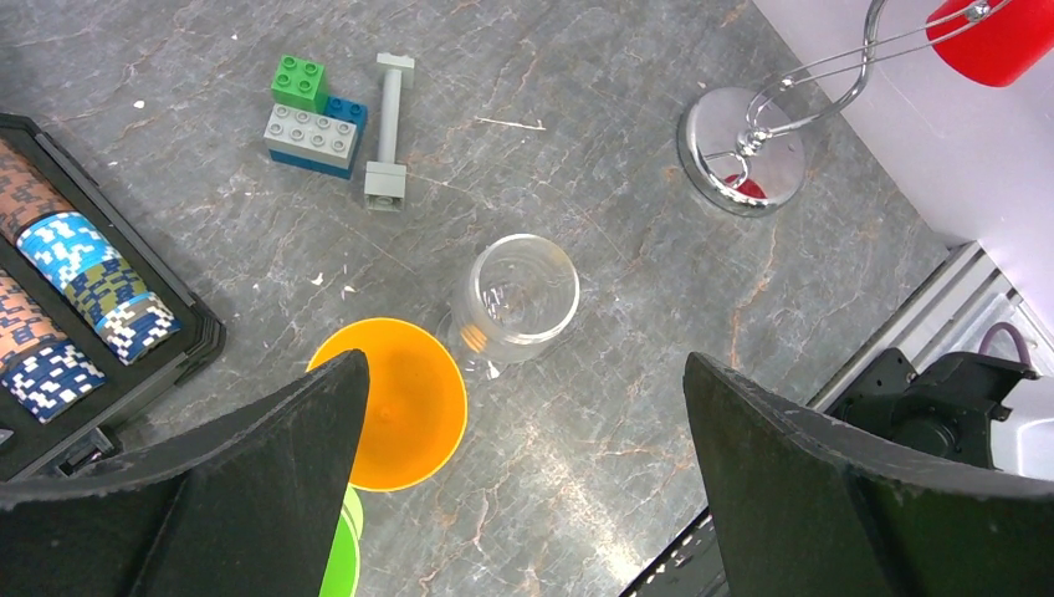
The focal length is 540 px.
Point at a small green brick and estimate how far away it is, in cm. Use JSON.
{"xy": [297, 87], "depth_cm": 40.9}
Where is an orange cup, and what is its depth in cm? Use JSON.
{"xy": [415, 422], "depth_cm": 39.3}
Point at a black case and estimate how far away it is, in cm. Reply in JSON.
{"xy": [137, 382], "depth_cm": 33.8}
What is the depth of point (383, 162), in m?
0.440
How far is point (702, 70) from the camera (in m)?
0.599
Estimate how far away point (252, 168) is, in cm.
44.2
